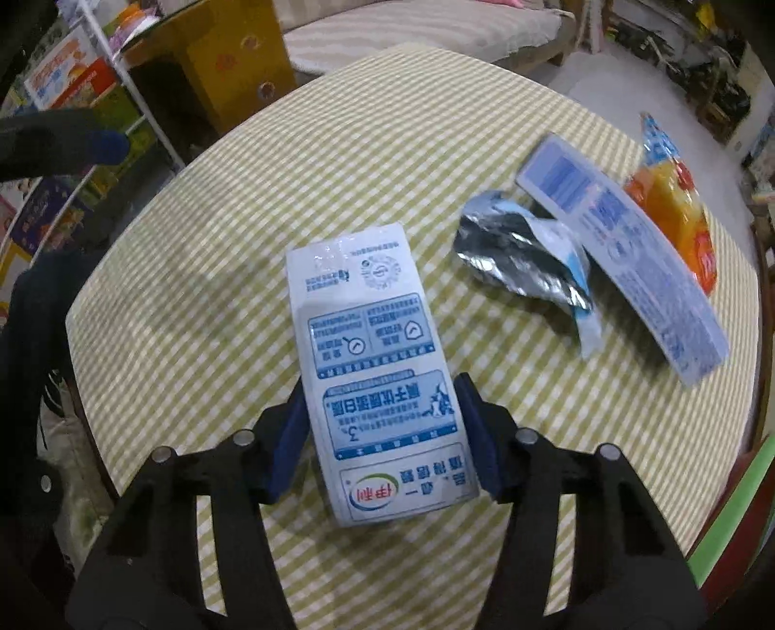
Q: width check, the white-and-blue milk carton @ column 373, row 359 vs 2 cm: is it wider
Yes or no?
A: Yes
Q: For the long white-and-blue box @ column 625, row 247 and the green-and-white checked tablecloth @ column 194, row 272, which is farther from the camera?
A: The green-and-white checked tablecloth
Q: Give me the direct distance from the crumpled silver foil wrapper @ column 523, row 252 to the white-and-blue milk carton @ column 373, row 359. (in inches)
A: 3.0 in
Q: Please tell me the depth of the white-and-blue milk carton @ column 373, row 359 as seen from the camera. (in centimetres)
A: 10.0 cm
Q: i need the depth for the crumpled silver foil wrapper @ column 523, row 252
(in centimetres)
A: 11.4 cm
